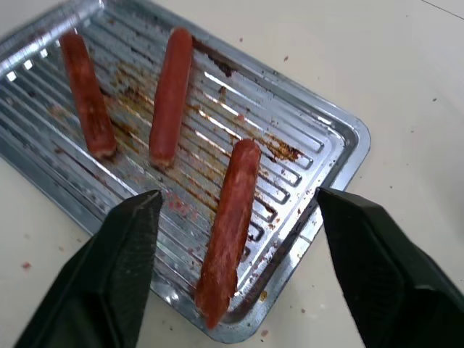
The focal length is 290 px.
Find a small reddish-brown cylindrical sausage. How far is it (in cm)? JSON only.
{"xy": [216, 286], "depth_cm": 13.4}
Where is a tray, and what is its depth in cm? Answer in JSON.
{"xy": [315, 144], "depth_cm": 18.5}
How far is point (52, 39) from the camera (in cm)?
22.2
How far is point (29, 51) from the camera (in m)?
0.216
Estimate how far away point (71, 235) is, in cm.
17.2
